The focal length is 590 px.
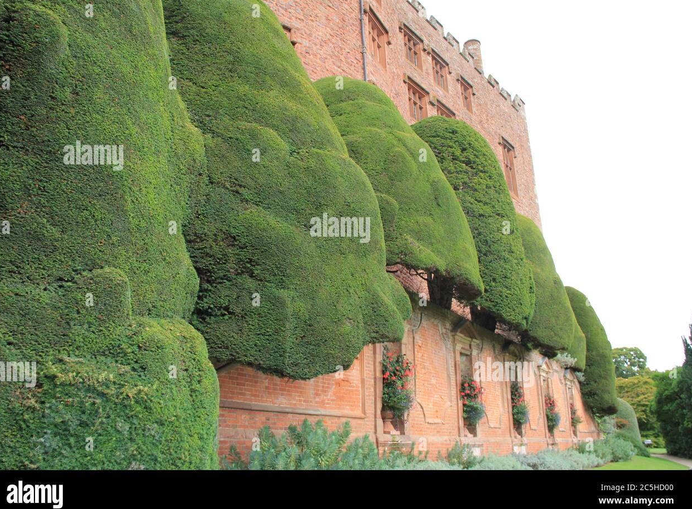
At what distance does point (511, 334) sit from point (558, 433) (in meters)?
7.84

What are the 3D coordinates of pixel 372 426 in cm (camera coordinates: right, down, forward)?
(56, 363, 1245)

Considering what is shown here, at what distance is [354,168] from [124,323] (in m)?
4.97

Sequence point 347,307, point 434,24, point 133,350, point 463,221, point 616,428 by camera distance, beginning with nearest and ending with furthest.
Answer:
1. point 133,350
2. point 347,307
3. point 463,221
4. point 434,24
5. point 616,428

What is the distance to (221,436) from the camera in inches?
336

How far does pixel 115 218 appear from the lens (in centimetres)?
528

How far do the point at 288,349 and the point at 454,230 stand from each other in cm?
681

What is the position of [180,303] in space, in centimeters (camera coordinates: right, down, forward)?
(-173, 51, 614)

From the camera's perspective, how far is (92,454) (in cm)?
447

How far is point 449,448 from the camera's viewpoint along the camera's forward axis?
1547cm

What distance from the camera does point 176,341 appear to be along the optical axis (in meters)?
5.31

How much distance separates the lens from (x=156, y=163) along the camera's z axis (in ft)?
19.9

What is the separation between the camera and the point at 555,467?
17.9 meters

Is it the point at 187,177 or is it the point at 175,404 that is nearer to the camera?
the point at 175,404

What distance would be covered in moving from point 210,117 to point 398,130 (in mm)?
5994

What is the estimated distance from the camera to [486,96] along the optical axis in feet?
104

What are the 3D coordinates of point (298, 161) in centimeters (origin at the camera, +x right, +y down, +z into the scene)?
(-67, -129, 820)

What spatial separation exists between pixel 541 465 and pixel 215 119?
15.0m

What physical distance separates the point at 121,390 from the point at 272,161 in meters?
4.04

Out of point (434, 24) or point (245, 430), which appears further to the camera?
point (434, 24)

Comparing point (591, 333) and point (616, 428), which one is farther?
point (616, 428)

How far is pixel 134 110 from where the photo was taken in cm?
583

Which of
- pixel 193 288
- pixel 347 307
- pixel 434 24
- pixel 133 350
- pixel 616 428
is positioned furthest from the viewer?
pixel 616 428
